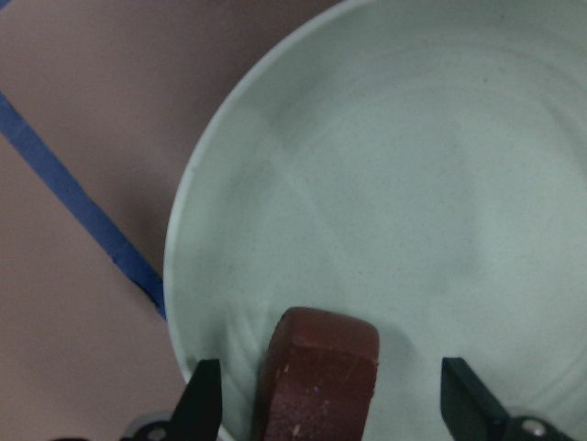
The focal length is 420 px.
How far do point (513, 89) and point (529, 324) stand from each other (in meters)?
0.09

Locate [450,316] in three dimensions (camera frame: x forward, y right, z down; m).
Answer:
(0.170, 0.061, 0.039)

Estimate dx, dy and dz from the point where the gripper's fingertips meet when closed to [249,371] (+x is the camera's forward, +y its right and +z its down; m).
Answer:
(0.002, -0.030, -0.001)

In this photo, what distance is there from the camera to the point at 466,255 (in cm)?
16.4

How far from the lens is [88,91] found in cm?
14.8

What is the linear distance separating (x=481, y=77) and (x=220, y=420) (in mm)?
150

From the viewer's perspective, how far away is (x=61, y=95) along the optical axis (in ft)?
0.49

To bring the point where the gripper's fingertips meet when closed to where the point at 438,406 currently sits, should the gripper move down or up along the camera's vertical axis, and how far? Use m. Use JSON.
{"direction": "down", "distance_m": 0.020}

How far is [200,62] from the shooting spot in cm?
14.8

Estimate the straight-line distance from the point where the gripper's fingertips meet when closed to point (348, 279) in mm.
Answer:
36

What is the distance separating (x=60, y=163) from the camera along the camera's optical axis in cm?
15.4

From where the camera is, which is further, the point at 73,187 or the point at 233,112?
the point at 73,187

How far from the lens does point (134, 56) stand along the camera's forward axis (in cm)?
14.6

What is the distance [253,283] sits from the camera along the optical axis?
16.1 cm

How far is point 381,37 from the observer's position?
0.13 meters

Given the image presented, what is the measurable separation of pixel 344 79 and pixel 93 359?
146 millimetres

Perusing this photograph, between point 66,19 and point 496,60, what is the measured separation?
0.15 m

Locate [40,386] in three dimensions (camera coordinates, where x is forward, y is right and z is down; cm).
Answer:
(17.4, -10.6, 6.8)

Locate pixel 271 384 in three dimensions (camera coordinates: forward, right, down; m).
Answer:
(0.133, -0.008, 0.052)

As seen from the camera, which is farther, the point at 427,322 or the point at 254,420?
the point at 427,322

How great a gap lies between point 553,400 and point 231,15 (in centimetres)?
19.8

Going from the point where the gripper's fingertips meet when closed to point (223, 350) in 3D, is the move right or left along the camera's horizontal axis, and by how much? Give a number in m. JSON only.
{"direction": "left", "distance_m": 0.039}

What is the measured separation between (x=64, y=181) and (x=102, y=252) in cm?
2.9

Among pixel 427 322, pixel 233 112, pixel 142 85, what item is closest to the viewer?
pixel 233 112

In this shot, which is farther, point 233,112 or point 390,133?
point 390,133

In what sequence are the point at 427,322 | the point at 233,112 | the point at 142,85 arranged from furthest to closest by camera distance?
the point at 427,322 > the point at 142,85 > the point at 233,112

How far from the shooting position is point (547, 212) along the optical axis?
161mm
